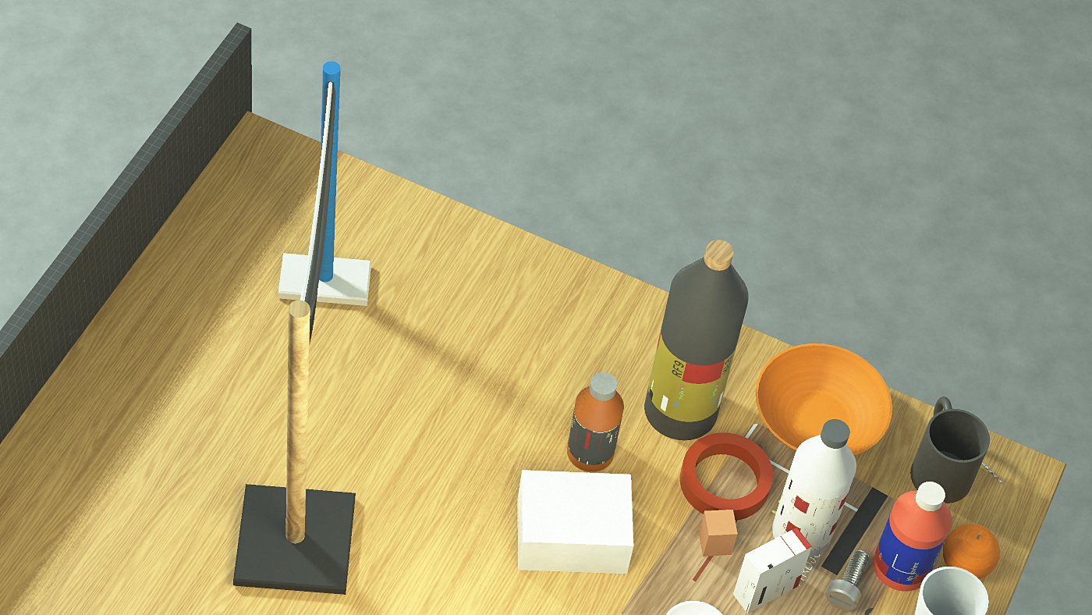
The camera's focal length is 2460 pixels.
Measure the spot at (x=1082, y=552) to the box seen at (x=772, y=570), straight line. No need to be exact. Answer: About 1.2m, straight-line.
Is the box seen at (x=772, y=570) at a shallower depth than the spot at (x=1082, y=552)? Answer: Yep
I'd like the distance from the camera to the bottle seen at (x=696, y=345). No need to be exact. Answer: The camera is 2.7m from the bottle seen at (x=696, y=345).
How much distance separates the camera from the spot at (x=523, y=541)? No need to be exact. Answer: 2.7m.
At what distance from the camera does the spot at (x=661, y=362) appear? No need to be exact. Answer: Roughly 2.8m.
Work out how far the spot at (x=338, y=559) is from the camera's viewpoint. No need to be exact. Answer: It's about 2.7m away.
